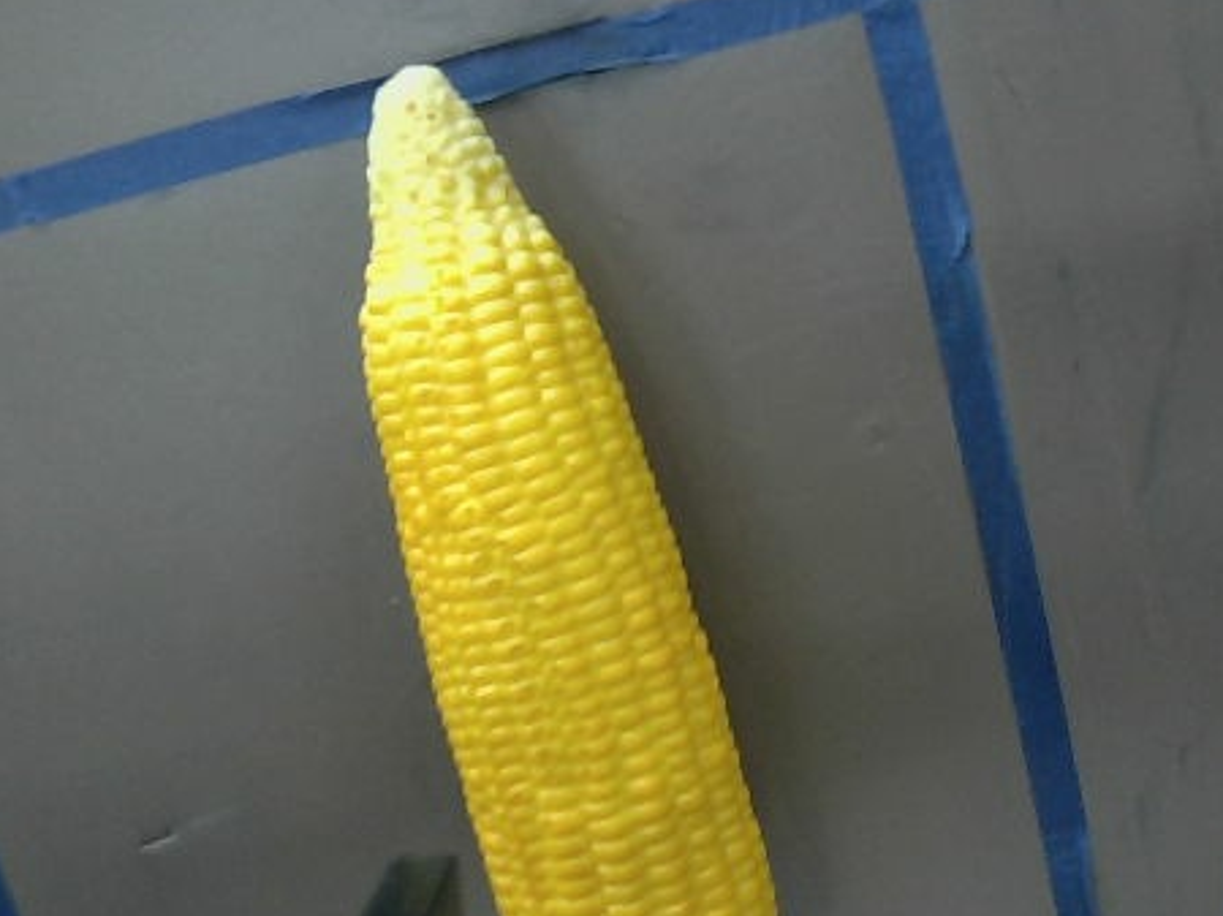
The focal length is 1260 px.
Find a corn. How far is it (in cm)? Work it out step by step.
Location: (572, 664)
Opposite edges: (415, 598), (668, 526)
Apparent size = √((668 - 415)² + (598 - 526)²) = 263 px
True size ≈ 4.7 cm
Depth = focal length · true size / apparent size = 1260 · 4.7 / 263 = 22.5 cm
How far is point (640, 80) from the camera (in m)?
0.239
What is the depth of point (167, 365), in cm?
26.1
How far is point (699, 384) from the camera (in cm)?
25.1
